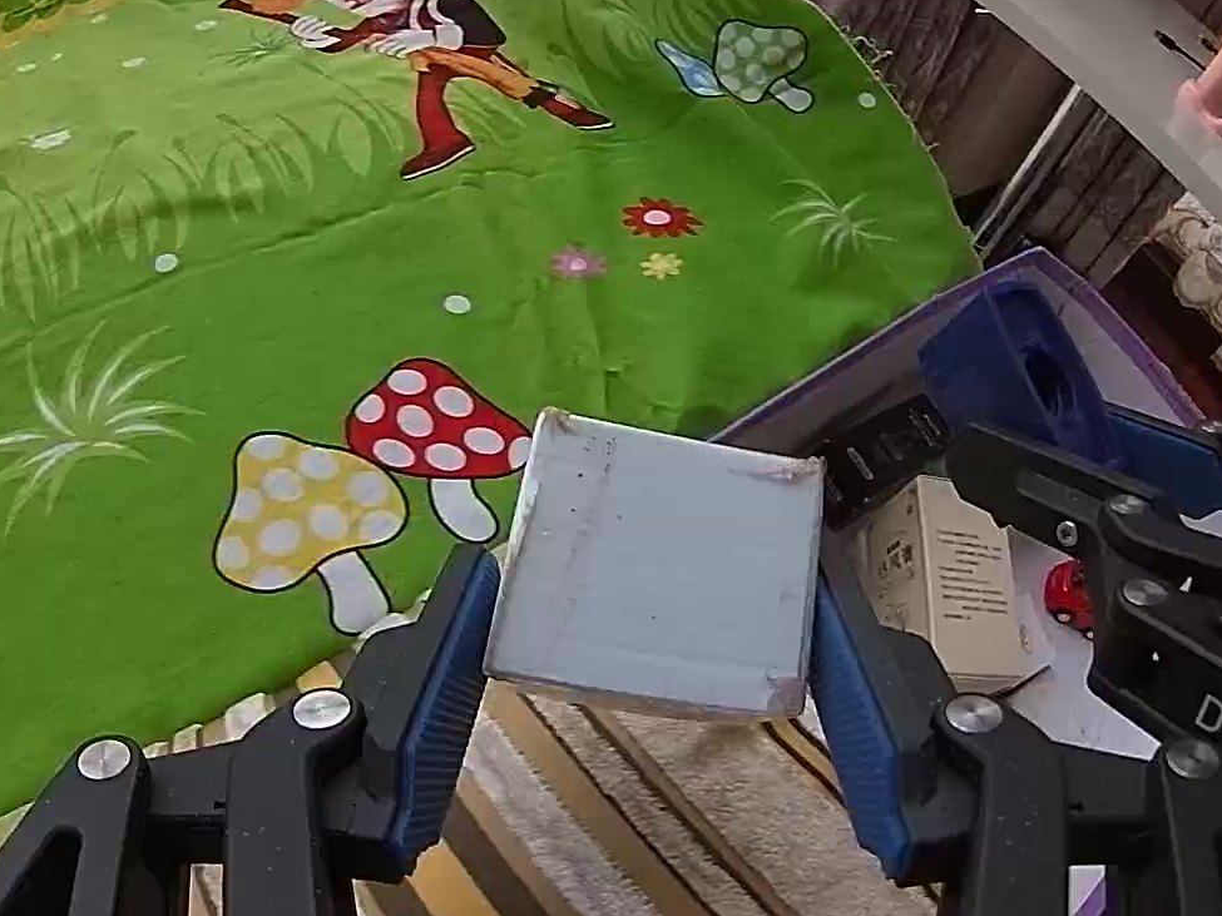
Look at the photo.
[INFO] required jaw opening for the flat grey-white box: 4.4 cm
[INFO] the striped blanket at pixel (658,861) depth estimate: 12.7 cm
